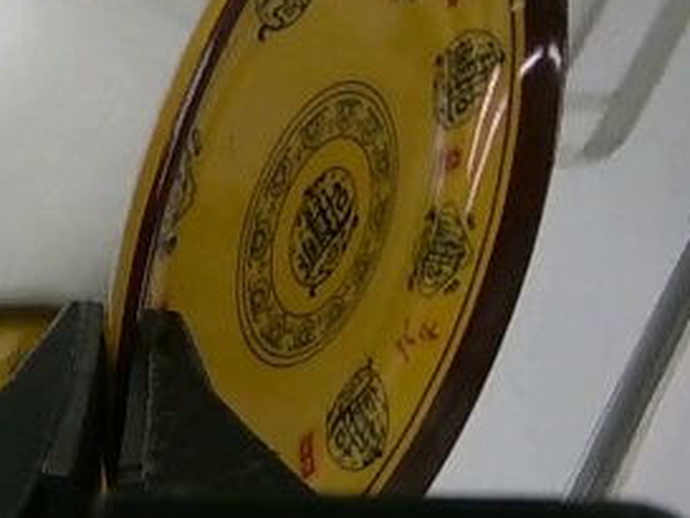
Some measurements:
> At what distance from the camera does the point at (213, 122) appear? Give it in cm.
The camera is 15.4 cm from the point at (213, 122).
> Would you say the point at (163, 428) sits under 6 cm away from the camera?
No.
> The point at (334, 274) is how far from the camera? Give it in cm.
Looks like 20.4 cm.
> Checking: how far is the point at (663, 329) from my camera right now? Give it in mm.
Looks like 481 mm.
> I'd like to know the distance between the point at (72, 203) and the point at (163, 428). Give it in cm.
25.8 cm or so.
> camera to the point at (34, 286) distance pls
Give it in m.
Looks like 0.332 m.
